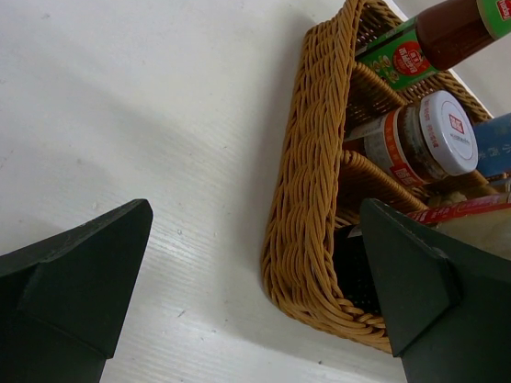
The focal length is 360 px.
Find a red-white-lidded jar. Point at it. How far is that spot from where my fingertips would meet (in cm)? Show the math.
Where the fingertips would meet: at (253, 207), depth: about 14.9 cm
Red-white-lidded jar: at (422, 143), depth: about 23.9 cm
Ahead = object depth - fingertip depth = 23.9 - 14.9 = 9.0 cm
Right of the fingertips: about 11.0 cm
Down from the fingertips: about -3.3 cm
Straight-line distance = sqrt(ahead^2 + right^2 + down^2) = sqrt(9.0^2 + 11.0^2 + (-3.3)^2) = 14.6 cm
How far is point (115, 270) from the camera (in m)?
0.118
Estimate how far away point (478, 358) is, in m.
0.069
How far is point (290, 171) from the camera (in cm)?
25.7
